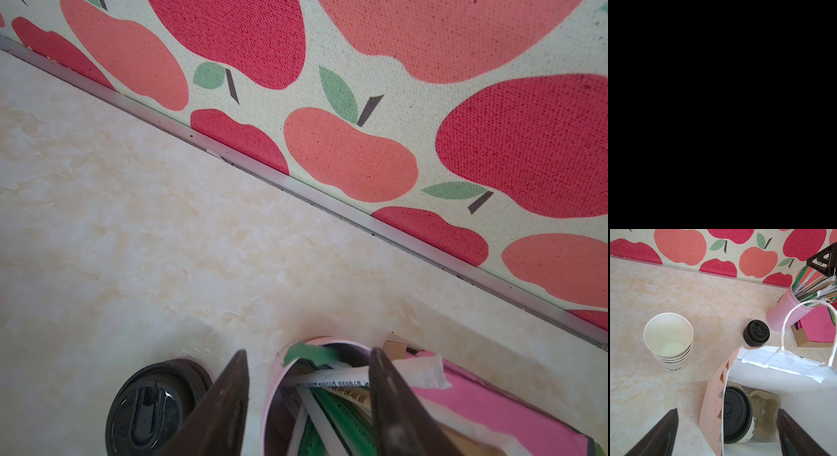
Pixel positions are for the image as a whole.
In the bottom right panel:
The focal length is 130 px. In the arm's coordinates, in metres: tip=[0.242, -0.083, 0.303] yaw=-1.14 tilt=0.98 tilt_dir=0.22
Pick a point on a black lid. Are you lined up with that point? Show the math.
Black lid: pixel (735, 414)
Spot straight below the gripper: (694, 413)
Error right in the image ≈ 0.051 m
Error up in the image ≈ -0.001 m
Image right, in the arm's axes = (cos(yaw), sin(yaw)) = (cos(-1.14), sin(-1.14)) = (0.418, -0.909)
Image up, in the arm's axes = (-sin(yaw), cos(yaw)) = (0.909, 0.418)
Move = error right · image right + error up · image up = 0.051 · (0.418, -0.909) + (-0.001) · (0.909, 0.418) = (0.020, -0.047) m
Target = tip + move = (0.242, -0.083) + (0.020, -0.047) = (0.262, -0.130) m
Length of the move = √(0.020² + (-0.047)²) = 0.051 m
Lined up (within 0.02 m)? 0.051 ≥ 0.02, so no
